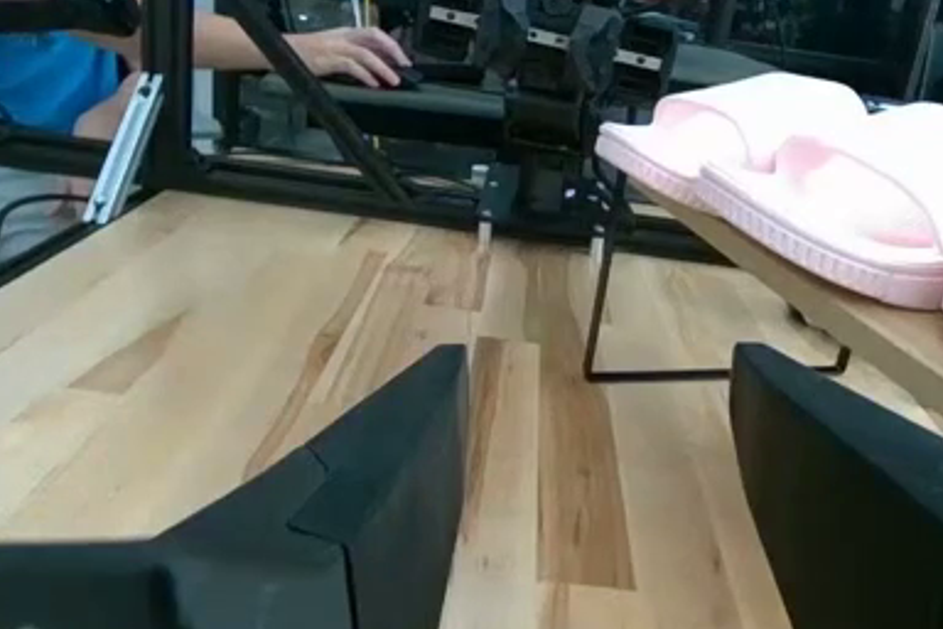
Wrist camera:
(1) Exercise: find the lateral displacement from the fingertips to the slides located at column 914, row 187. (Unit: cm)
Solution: right by 12.9 centimeters
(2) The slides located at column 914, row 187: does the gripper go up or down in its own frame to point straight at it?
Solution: down
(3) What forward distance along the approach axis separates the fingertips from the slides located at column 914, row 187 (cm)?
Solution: approximately 18.7 centimeters
